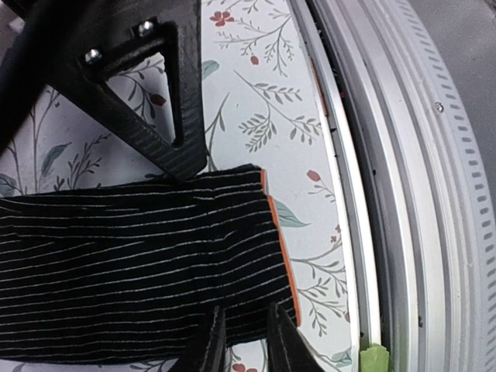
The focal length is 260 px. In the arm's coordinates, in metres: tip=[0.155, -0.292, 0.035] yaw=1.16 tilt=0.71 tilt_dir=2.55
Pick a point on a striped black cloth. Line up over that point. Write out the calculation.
Striped black cloth: at (114, 273)
Spot straight below the gripper: (238, 301)
Offset right in the image ≈ -0.063 m
Offset up in the image ≈ 0.013 m
Image right, in the arm's axes = (cos(yaw), sin(yaw)) = (cos(1.16), sin(1.16)) = (0.399, 0.917)
Image up, in the arm's axes = (-sin(yaw), cos(yaw)) = (-0.917, 0.399)
Move = offset right × image right + offset up × image up = -0.063 × (0.399, 0.917) + 0.013 × (-0.917, 0.399) = (-0.037, -0.053) m
New position = tip + move = (0.155, -0.292) + (-0.037, -0.053) = (0.118, -0.345) m
Length of the move = √((-0.037)² + (-0.053)²) = 0.065 m
Lined up before moving (within 0.02 m)? 0.065 ≥ 0.02, so no
